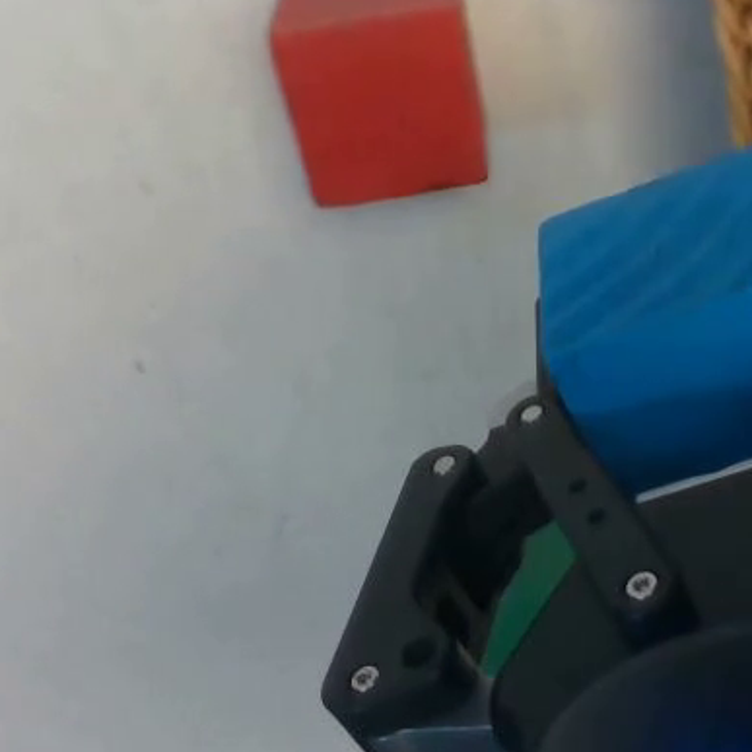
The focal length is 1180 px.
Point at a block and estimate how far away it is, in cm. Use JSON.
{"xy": [370, 51], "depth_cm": 30.6}
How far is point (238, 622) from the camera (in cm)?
50.0
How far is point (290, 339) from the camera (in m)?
0.415
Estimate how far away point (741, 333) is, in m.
0.171
